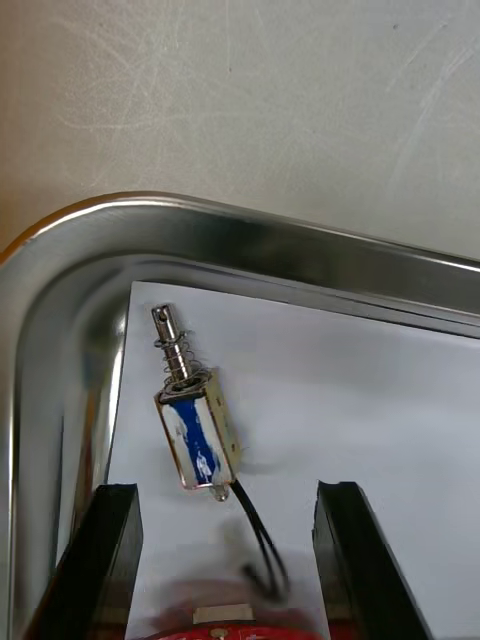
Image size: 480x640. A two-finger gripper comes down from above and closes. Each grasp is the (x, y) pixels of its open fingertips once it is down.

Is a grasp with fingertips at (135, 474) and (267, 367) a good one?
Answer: Yes

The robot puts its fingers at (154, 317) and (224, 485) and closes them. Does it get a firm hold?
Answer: Yes

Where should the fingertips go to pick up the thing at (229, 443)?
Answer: [[123, 416], [253, 374]]

